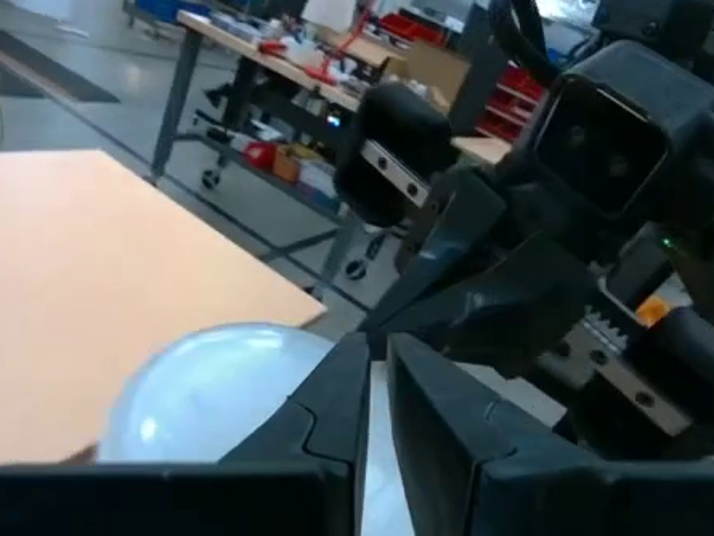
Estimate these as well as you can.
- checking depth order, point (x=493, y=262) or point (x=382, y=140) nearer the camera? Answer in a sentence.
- Point (x=493, y=262) is closer.
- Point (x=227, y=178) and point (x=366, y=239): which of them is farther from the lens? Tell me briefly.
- Point (x=227, y=178).
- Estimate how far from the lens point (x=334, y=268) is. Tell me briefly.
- About 2.5 m.
